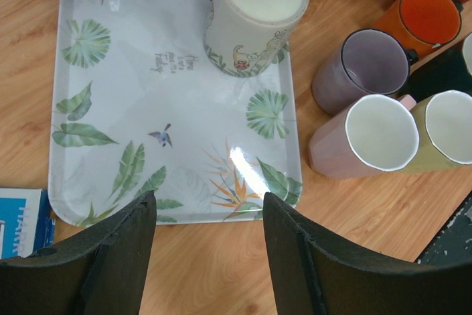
**Which edge of the dark green mug, left or right as the camera sees it, should a person grab to hold it at the end farthest from the gripper?**
right

**In a per-half count of items, which half's total, left or right, does the dark green mug add to?**
right

